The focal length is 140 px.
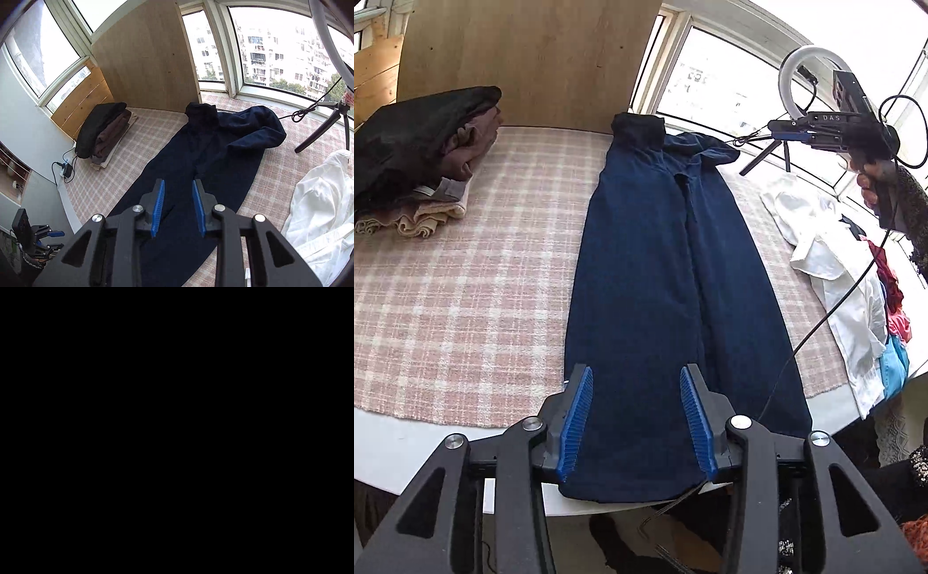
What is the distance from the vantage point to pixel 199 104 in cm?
34.6

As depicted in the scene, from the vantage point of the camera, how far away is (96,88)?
2.099 feet

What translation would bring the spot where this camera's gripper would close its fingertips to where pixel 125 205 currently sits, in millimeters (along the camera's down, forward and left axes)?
(121, 203, 144)

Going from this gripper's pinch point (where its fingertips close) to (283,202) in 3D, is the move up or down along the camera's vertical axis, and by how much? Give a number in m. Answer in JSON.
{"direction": "down", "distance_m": 0.083}

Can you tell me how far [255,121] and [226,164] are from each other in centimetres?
12.9

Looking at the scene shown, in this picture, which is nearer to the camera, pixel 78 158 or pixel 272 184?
pixel 272 184

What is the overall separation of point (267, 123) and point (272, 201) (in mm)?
180

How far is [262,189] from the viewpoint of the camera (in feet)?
0.829

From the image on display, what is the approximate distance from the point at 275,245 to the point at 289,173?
27.9cm

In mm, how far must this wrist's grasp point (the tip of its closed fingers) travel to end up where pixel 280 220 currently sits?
254

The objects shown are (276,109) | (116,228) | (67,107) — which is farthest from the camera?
(67,107)

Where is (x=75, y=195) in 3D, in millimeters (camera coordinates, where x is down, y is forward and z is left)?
(211, 462, 459)

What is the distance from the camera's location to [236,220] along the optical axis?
65mm

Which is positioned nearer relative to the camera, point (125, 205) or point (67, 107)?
point (125, 205)

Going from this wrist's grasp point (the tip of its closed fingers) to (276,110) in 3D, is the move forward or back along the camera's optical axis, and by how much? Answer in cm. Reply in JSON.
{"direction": "forward", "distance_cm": 19.0}

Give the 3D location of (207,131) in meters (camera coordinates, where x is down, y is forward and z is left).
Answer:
(-0.045, 0.352, -0.077)

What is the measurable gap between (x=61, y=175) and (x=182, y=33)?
0.883 m

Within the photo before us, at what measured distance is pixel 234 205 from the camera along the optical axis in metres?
0.253

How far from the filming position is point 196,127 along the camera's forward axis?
36.7 centimetres

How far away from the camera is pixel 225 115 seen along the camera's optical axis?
0.338m

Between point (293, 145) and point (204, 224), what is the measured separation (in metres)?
0.332

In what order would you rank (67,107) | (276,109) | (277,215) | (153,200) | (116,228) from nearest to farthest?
(116,228) < (153,200) < (277,215) < (276,109) < (67,107)

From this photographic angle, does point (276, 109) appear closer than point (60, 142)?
Yes

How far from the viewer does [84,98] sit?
0.614 m

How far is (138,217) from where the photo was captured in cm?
7.3

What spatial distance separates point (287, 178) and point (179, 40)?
1.389 ft

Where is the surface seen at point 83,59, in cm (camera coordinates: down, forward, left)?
(-48.7, 49.7, 51.6)
